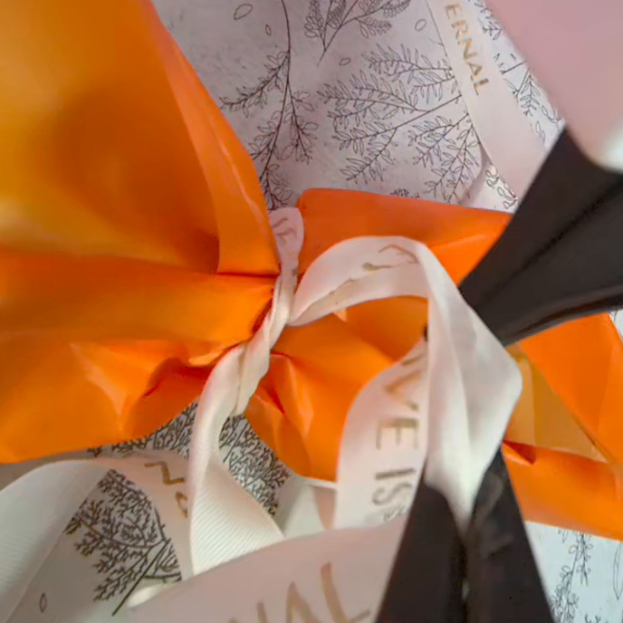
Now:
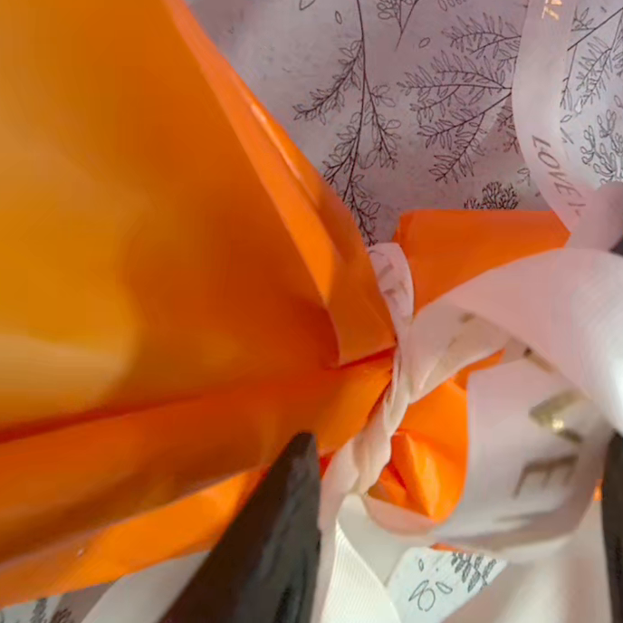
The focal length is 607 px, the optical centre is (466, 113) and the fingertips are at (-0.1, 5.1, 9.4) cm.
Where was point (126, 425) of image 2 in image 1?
[6, 261]
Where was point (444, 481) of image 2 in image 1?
[319, 411]
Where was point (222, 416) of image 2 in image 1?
[103, 284]
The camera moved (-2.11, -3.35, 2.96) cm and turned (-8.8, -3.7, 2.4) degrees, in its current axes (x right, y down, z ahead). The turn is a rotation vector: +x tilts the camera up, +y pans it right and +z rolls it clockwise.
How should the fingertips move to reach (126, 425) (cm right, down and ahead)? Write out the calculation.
Match in image 1: (6, 261)
Lens distortion: small
Without the rotation = (6, 261) rotated by (8.8, 3.7, -2.4) degrees = (80, 178)
Disparity in y = 178 - 425 = -247 px
Pixels from centre = 178 - 113 = 65 px
Depth = (focal length * move down - pixels from centre * move ahead) / disparity = (607 * (-3.35) - 65 * 2.96) / (-247) = (-2033.45 - 192.4) / (-247) = -2225.85 / (-247) = 9.0 cm
Right of the camera ≈ -5.0 cm
Down from the camera ≈ 4.3 cm
From the fingertips = (right, down, depth) - fingertips = (-5.0, 4.3, 9.0) - (-0.1, 5.1, 9.4) = (-4.9, -0.8, -0.4) cm
Between the fingers? maybe
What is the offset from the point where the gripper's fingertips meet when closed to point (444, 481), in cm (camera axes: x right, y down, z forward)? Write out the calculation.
Match in image 1: (319, 411)
Lens distortion: small
Without the rotation = (319, 411) rotated by (8.8, 3.7, -2.4) degrees = (377, 304)
Disparity in y = 304 - 481 = -177 px
Pixels from centre = 304 - 113 = 191 px
Depth = (focal length * move down - pixels from centre * move ahead) / disparity = (607 * (-3.35) - 191 * 2.96) / (-177) = (-2033.45 - 565.36) / (-177) = -2598.81 / (-177) = 14.7 cm
Right of the camera ≈ -0.5 cm
Down from the camera ≈ 8.3 cm
From the fingertips = (right, down, depth) - fingertips = (-0.5, 8.3, 14.7) - (-0.1, 5.1, 9.4) = (-0.4, 3.2, 5.3) cm
Between the fingers? no
